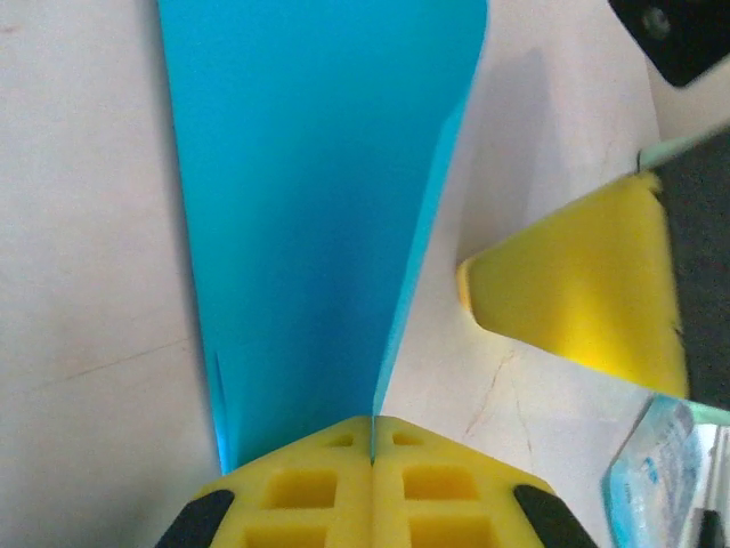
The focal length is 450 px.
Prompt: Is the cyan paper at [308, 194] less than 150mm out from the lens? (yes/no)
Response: yes

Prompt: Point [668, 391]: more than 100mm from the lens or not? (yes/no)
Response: no

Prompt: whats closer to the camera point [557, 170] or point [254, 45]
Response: point [254, 45]

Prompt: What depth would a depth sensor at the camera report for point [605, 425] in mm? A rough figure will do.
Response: approximately 232mm

